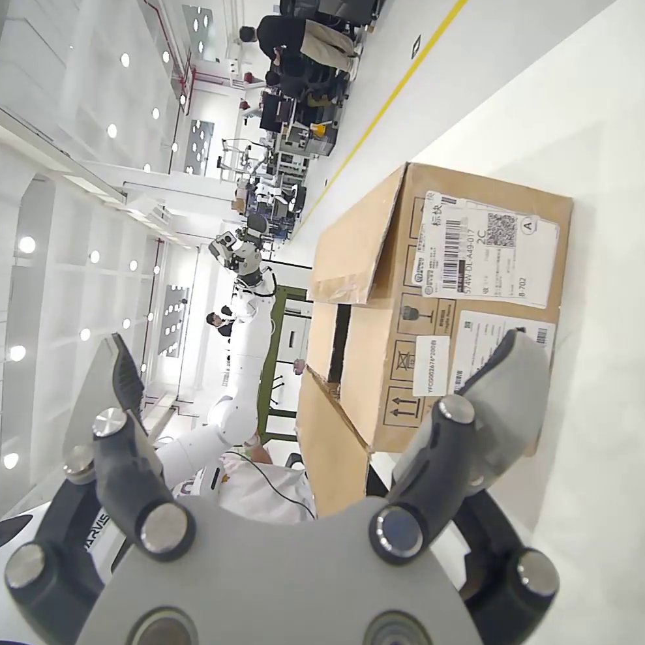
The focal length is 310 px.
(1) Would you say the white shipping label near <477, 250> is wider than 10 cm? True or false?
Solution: False.
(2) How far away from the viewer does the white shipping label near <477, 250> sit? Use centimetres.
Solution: 25.5 cm.
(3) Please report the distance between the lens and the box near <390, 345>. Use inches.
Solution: 9.8 in.
